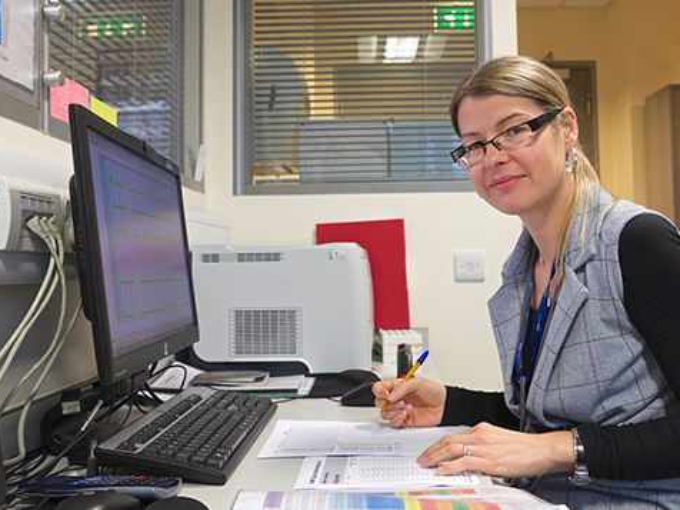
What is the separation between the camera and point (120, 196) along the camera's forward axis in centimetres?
97

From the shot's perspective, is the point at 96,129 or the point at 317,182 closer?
the point at 96,129

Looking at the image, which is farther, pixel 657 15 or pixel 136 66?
pixel 657 15

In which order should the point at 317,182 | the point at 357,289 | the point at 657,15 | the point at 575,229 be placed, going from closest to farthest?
the point at 575,229
the point at 357,289
the point at 317,182
the point at 657,15

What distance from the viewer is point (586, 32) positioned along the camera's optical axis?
444 centimetres

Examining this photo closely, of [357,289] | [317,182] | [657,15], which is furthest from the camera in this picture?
[657,15]

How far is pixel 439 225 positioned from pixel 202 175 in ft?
2.94

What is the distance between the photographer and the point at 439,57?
7.75 feet

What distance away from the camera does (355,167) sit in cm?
236

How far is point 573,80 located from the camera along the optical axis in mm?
4427

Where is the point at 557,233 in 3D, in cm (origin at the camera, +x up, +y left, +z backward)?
(4, -39, -105)

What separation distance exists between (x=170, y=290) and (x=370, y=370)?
0.66 metres

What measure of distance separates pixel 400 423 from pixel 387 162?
1.44 m

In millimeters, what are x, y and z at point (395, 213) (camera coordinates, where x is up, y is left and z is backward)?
(157, -210, -2244)

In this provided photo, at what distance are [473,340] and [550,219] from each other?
3.93ft

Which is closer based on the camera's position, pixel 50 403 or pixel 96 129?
pixel 96 129

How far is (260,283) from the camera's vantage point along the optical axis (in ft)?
5.31

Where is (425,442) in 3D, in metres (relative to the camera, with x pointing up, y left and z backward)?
(-0.31, -0.14, -0.98)

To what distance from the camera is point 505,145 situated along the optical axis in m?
1.02

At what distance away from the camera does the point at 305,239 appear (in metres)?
2.27

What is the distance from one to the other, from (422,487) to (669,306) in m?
0.43

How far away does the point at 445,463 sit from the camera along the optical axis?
2.71 ft

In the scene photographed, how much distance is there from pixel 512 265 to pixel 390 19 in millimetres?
1560
